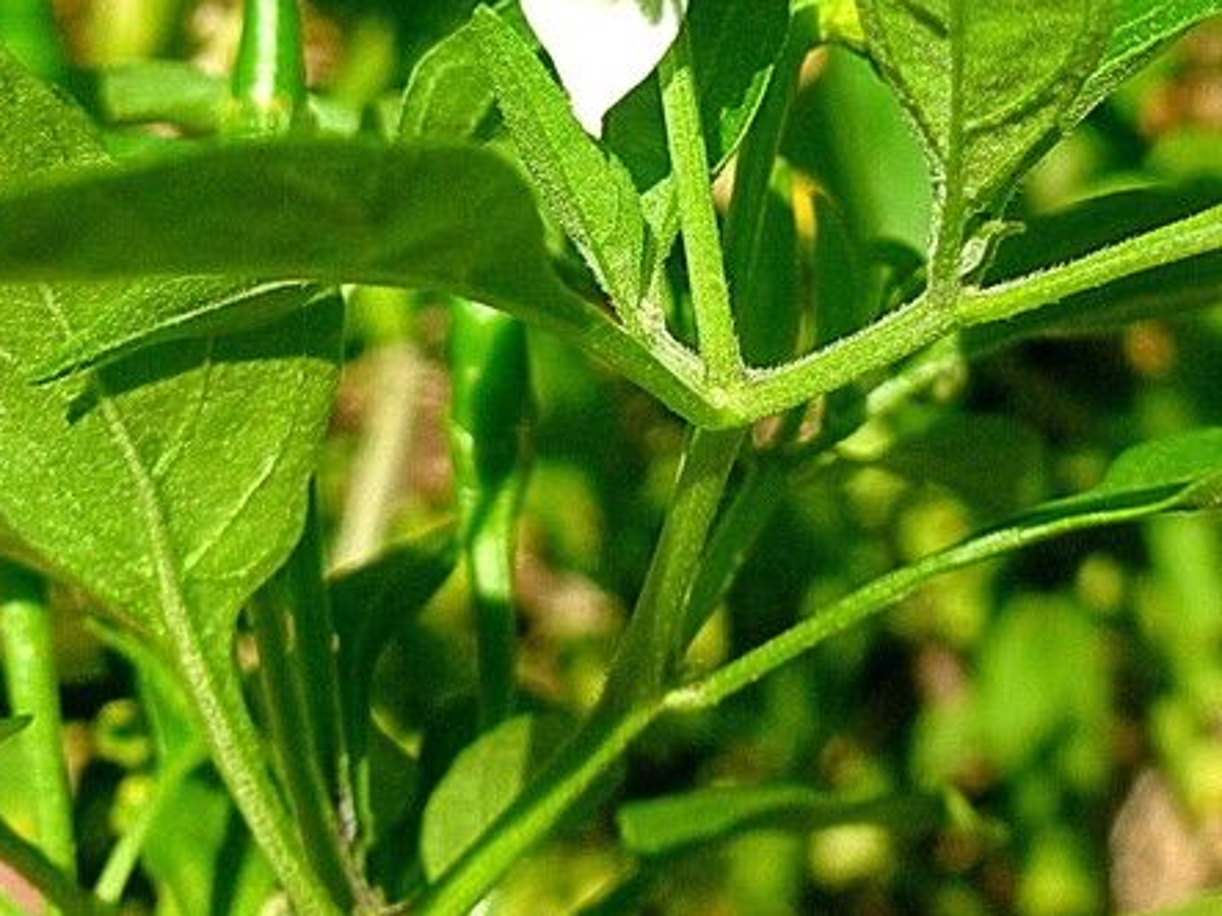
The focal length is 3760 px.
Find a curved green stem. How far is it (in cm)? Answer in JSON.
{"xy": [699, 219], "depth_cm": 16.5}
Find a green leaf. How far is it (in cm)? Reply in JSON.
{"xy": [158, 412], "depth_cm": 17.3}
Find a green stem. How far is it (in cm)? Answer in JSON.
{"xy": [605, 718], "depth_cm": 18.2}
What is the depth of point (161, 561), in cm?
17.7
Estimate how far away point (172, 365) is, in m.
0.172
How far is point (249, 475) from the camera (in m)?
0.174
